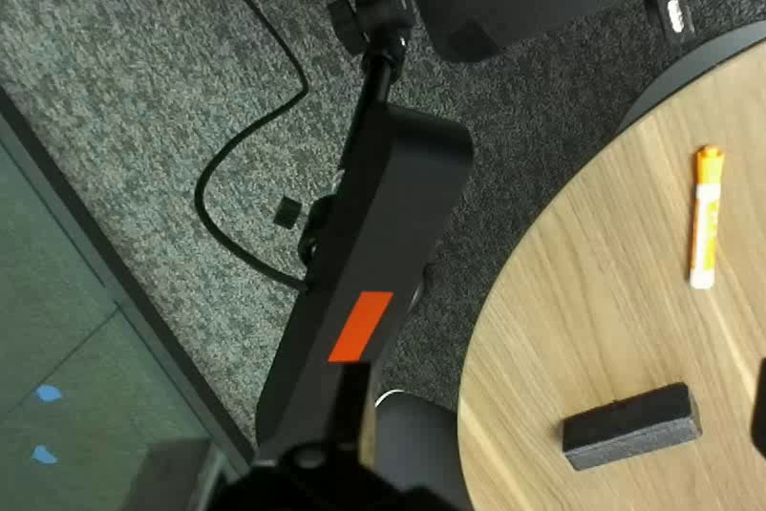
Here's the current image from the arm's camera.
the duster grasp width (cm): 5.5
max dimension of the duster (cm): 13.5
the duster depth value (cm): 66.7
